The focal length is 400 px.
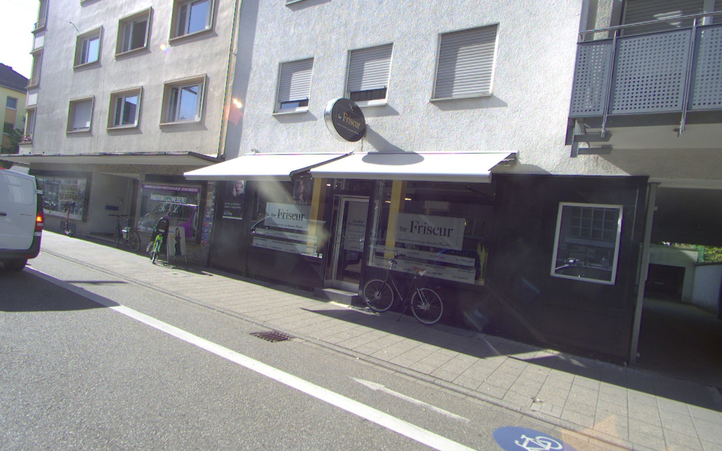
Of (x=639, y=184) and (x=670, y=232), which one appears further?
(x=670, y=232)

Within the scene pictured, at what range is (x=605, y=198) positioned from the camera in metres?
6.28

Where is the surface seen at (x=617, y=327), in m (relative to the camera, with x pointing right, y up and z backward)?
(3.91, -1.49, -5.99)

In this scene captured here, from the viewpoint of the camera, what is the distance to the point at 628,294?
5943 mm

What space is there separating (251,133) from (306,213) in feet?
9.94

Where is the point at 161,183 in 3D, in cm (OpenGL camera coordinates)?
(-649, 130, -1296)

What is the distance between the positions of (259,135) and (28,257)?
5679 millimetres

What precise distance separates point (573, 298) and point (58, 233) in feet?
61.0

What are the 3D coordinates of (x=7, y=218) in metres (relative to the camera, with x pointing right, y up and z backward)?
(-6.27, 0.12, -7.06)

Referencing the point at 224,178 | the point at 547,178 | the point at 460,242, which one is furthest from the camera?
the point at 224,178

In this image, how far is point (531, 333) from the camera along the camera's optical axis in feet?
21.7

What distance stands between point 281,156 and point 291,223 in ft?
5.19

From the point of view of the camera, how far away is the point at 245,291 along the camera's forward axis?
8.84 m

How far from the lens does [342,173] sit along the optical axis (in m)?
7.19

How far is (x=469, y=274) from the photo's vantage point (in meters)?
7.31

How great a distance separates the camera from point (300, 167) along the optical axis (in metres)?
7.93

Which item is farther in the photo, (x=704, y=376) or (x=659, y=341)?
(x=659, y=341)

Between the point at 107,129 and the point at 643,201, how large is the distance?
1730cm

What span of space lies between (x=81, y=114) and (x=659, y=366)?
21.3 meters

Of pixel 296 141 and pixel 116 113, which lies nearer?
pixel 296 141

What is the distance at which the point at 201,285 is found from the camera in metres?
8.98

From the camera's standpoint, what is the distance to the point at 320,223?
9.59 meters

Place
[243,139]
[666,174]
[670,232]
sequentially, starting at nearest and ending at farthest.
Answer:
[666,174] → [243,139] → [670,232]
